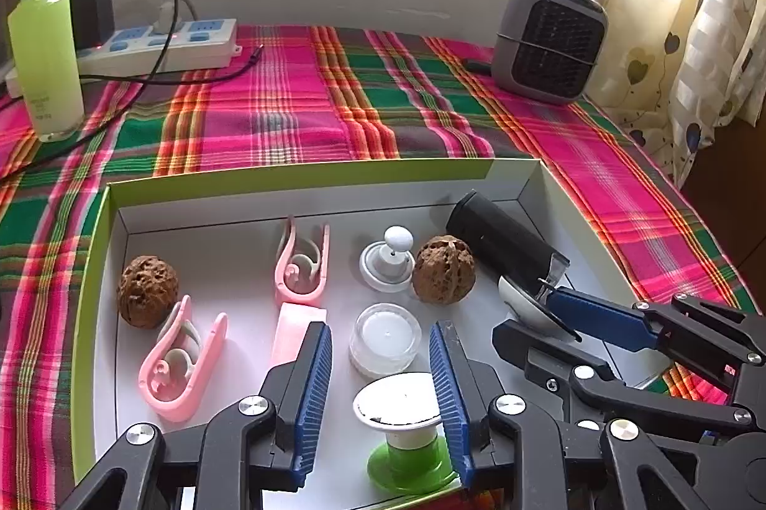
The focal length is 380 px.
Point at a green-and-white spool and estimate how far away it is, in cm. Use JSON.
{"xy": [401, 409], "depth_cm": 10.0}
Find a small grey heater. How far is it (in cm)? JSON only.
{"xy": [551, 39], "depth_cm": 32.0}
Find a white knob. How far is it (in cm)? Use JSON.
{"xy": [389, 260], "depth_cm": 16.5}
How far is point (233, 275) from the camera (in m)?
0.17
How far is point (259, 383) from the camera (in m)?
0.14
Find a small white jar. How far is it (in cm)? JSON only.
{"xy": [384, 338], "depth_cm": 14.2}
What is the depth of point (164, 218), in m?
0.17
